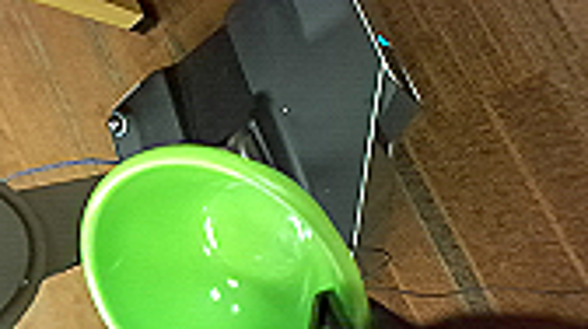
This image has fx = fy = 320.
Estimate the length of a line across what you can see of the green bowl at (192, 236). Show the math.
Actual size ≈ 11.8 cm
Edge pixels: (82, 236), (337, 236)
Size in the image = 337 - 82 = 255 px
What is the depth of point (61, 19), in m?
1.260
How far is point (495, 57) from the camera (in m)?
0.652
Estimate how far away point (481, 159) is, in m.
0.693
